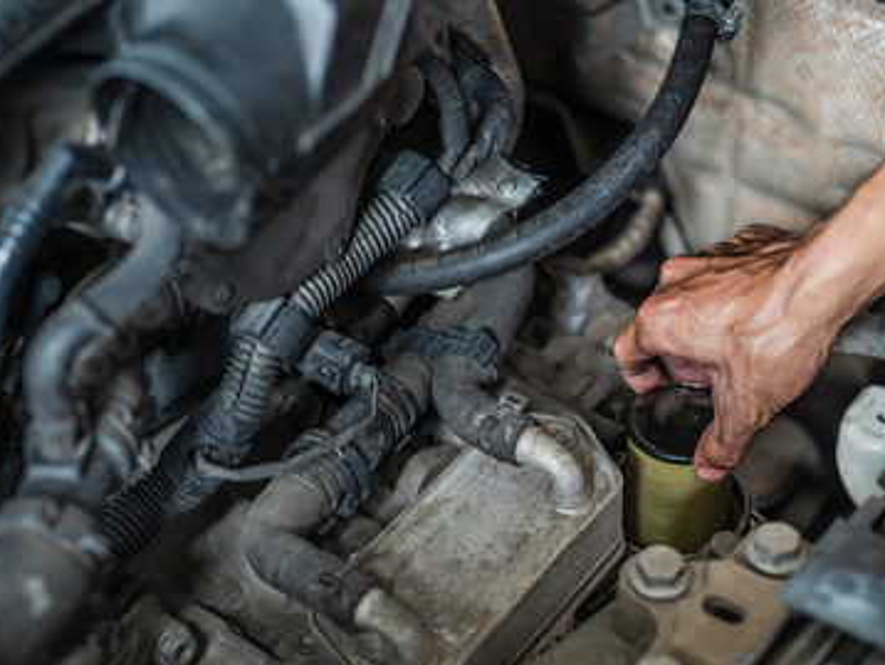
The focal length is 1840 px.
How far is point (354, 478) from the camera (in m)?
0.988
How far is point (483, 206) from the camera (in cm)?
104.1
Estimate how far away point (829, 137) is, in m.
1.226
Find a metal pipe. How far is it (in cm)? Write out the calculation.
Location: (554, 468)
Opposite edges: (525, 431), (582, 505)
Apparent span = √((582 − 525)² + (505 − 431)²) = 93 px
True span ≈ 5.0 cm
Distance from the camera = focal length × true span ÷ apparent span = 1840 × 5.0 ÷ 93 = 98.9 cm
